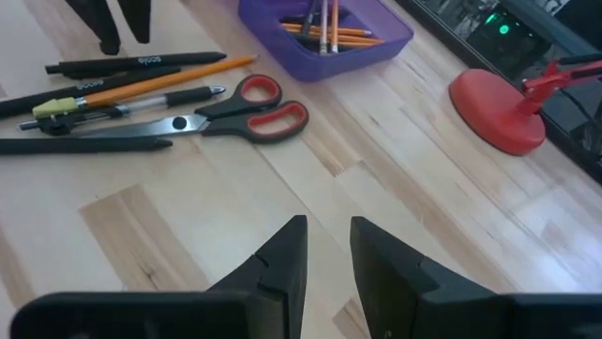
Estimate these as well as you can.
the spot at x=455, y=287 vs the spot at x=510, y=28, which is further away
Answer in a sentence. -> Of the spot at x=455, y=287 and the spot at x=510, y=28, the one with the larger depth is the spot at x=510, y=28.
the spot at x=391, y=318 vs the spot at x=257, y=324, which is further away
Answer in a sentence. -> Of the spot at x=391, y=318 and the spot at x=257, y=324, the one with the larger depth is the spot at x=391, y=318.
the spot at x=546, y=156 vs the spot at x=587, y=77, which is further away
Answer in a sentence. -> Of the spot at x=546, y=156 and the spot at x=587, y=77, the one with the larger depth is the spot at x=546, y=156.
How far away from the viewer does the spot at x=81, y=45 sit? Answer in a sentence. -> Judging by eye, the spot at x=81, y=45 is 10.3 inches from the camera.
